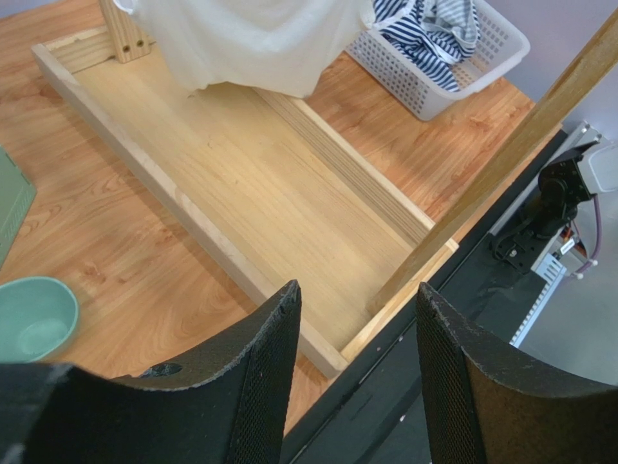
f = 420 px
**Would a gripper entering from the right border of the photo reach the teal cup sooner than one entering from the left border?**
no

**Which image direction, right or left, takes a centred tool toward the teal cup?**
left

